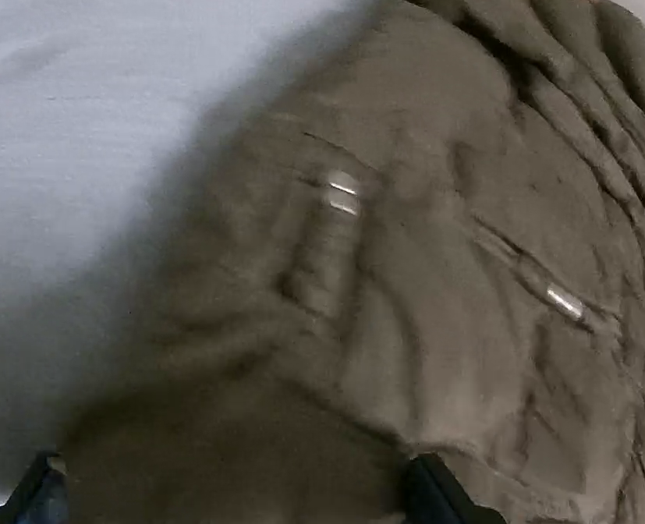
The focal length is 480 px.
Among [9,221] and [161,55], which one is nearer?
[9,221]

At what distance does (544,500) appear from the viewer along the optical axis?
0.500 ft

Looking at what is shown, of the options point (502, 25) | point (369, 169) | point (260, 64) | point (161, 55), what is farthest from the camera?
point (502, 25)

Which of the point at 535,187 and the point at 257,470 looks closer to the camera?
the point at 257,470

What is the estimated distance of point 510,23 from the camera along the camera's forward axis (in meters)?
0.296

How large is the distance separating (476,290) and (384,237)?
4.5cm

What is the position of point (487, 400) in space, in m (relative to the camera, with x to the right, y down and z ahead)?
(0.057, 0.045, 0.153)

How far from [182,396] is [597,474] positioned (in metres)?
0.181

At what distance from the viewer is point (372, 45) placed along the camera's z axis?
21.7cm

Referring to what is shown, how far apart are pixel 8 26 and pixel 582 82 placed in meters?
0.360

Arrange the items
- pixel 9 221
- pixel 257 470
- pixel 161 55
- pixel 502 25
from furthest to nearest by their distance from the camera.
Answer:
pixel 502 25 → pixel 161 55 → pixel 9 221 → pixel 257 470

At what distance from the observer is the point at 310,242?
0.453 feet

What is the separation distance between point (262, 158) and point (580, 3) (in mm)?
432

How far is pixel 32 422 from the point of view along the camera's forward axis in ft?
0.341

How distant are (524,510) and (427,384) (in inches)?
2.73

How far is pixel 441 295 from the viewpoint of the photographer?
0.157 m

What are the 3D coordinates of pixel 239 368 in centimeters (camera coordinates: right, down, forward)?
(-2.0, 2.6, 11.4)

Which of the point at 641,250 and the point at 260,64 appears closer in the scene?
the point at 260,64

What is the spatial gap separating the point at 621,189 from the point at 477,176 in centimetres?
21.2

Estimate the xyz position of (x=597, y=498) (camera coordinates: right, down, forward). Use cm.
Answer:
(12.7, 9.6, 16.9)

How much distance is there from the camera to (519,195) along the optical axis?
221mm

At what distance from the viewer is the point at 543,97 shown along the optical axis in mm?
300

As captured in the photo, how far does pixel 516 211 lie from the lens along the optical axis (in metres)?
0.212
